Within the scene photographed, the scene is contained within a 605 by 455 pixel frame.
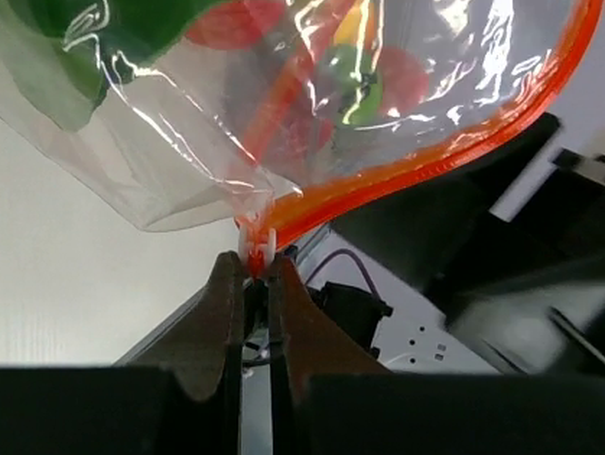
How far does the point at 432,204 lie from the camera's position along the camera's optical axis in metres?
0.246

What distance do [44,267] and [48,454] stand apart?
307mm

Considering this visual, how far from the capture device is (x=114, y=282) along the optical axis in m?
0.380

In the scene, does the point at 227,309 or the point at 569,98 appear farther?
the point at 569,98

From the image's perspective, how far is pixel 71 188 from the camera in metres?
0.306

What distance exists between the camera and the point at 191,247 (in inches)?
19.02

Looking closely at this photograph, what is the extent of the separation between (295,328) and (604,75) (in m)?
0.813

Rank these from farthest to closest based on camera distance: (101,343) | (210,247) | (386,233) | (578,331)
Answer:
(210,247)
(101,343)
(386,233)
(578,331)

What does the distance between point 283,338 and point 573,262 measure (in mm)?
143

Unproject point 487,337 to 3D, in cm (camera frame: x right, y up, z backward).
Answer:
(6.0, -3.6, -19.0)

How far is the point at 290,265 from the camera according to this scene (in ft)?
0.442

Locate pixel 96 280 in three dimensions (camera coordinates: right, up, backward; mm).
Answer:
(-135, -35, -358)

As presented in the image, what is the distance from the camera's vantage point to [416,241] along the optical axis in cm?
25.1

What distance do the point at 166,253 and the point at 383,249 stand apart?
0.800ft

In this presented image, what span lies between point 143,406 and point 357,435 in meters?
0.012

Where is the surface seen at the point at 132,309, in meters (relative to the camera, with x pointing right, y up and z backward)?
(-0.128, -0.061, -0.416)

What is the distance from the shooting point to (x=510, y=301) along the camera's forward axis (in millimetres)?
185

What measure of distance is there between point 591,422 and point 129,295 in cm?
40.0

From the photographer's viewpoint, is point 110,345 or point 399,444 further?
point 110,345

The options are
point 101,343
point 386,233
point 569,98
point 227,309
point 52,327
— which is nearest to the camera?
point 227,309

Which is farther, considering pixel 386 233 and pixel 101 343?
pixel 101 343

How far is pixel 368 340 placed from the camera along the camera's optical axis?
62.0cm

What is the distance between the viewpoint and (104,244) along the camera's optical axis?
35.4 centimetres
